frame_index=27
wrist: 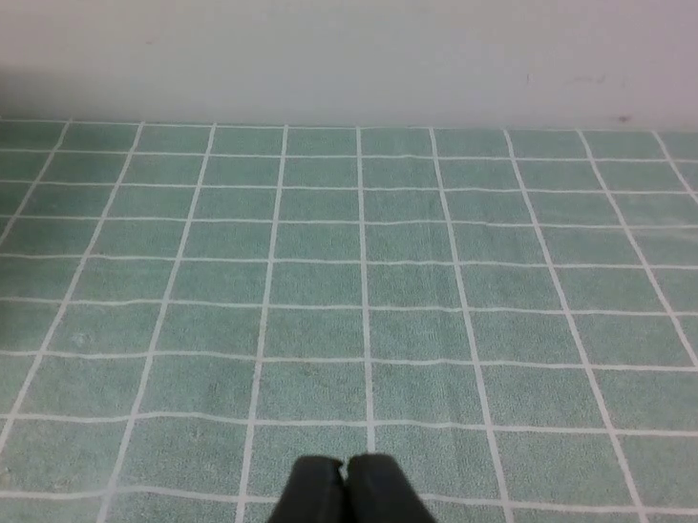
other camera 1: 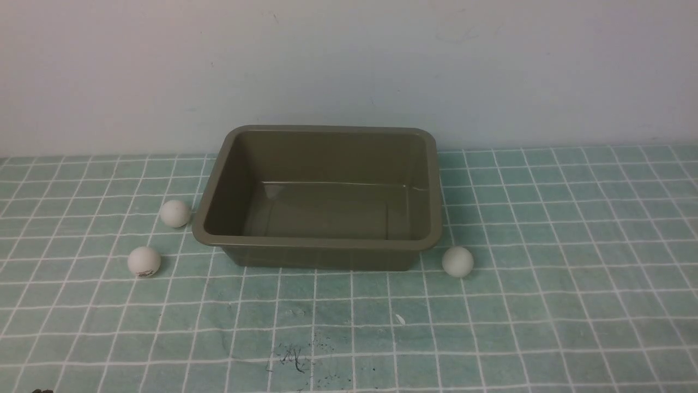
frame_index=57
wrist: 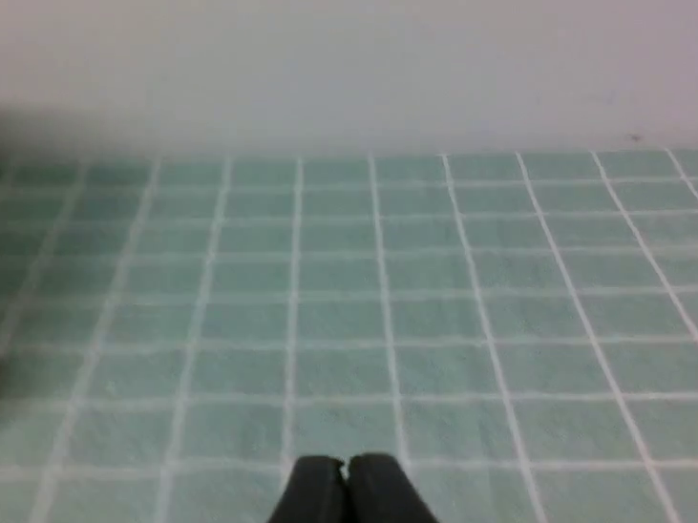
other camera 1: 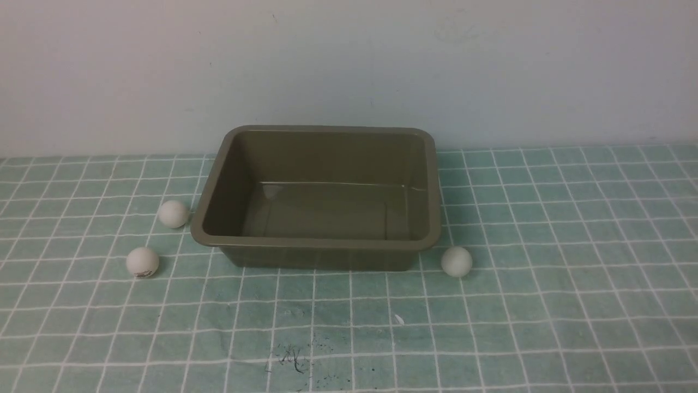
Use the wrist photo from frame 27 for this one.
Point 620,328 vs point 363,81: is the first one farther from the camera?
no
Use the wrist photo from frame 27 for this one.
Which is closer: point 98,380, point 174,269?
point 98,380
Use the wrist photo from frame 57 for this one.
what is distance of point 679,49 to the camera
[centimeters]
57.1cm
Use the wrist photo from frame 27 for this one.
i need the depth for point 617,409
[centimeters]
36.0cm
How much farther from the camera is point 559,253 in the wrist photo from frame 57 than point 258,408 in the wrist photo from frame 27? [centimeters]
12.7cm
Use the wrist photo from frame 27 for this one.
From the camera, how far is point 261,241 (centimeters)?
46.4cm
